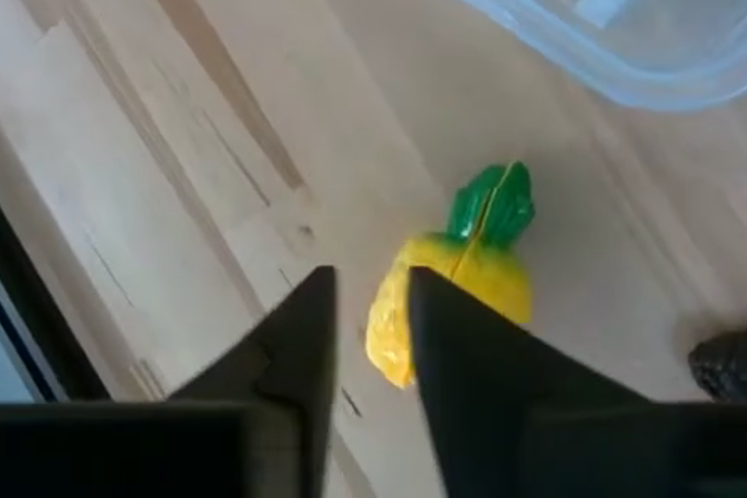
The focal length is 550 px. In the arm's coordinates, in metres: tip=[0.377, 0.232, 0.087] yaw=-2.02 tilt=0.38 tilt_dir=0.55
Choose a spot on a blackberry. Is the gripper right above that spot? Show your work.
Blackberry: pixel (737, 362)
Where the gripper would land: (436, 228)
Offset right in the picture ≈ 0.094 m
Offset up in the picture ≈ -0.040 m
Picture right, in the arm's axes = (cos(yaw), sin(yaw)) = (cos(-2.02), sin(-2.02)) = (-0.434, -0.901)
Picture up, in the arm's axes = (-sin(yaw), cos(yaw)) = (0.901, -0.434)
Move = offset right × picture right + offset up × picture up = 0.094 × (-0.434, -0.901) + (-0.040) × (0.901, -0.434) = (-0.077, -0.067) m
New position = tip + move = (0.377, 0.232) + (-0.077, -0.067) = (0.300, 0.165) m
Distance to move = √((-0.077)² + (-0.067)²) = 0.102 m
Lined up (within 0.02 m)? 0.102 ≥ 0.02, so no
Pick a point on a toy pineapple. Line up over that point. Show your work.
Toy pineapple: pixel (465, 253)
Where the gripper would land: (436, 228)
Offset right in the picture ≈ 0.009 m
Offset up in the picture ≈ -0.006 m
Picture right, in the arm's axes = (cos(yaw), sin(yaw)) = (cos(-2.02), sin(-2.02)) = (-0.434, -0.901)
Picture up, in the arm's axes = (-sin(yaw), cos(yaw)) = (0.901, -0.434)
Move = offset right × picture right + offset up × picture up = 0.009 × (-0.434, -0.901) + (-0.006) × (0.901, -0.434) = (-0.009, -0.006) m
New position = tip + move = (0.377, 0.232) + (-0.009, -0.006) = (0.368, 0.226) m
Distance to move = √((-0.009)² + (-0.006)²) = 0.011 m
Lined up to begin with (within 0.02 m)? 0.011 < 0.02, so yes
